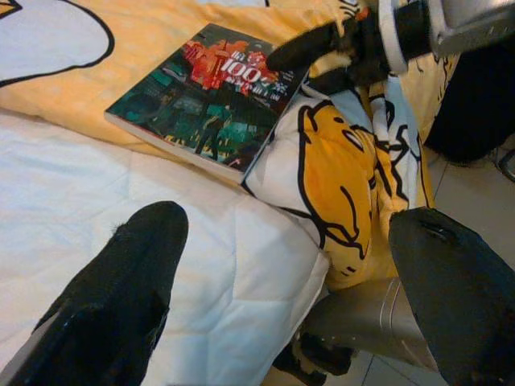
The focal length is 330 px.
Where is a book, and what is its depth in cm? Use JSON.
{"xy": [209, 96], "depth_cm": 31.1}
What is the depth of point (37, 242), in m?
0.24
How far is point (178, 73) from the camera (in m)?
0.32
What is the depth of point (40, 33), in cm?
30.8
